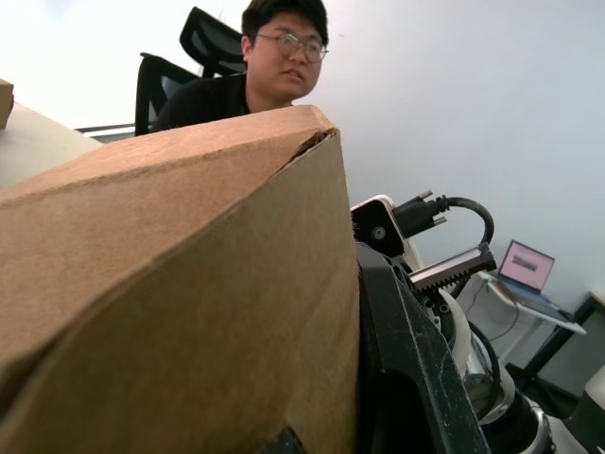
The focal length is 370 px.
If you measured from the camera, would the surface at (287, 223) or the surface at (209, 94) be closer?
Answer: the surface at (287, 223)
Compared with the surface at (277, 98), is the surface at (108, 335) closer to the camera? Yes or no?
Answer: yes
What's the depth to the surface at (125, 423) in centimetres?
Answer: ~4.1 cm
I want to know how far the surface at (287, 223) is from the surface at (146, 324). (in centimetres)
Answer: ~2.6 cm
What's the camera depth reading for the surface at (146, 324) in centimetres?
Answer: ~4.5 cm
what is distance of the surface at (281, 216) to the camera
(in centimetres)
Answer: ~6.0 cm
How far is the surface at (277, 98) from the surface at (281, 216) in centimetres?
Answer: ~87.7 cm
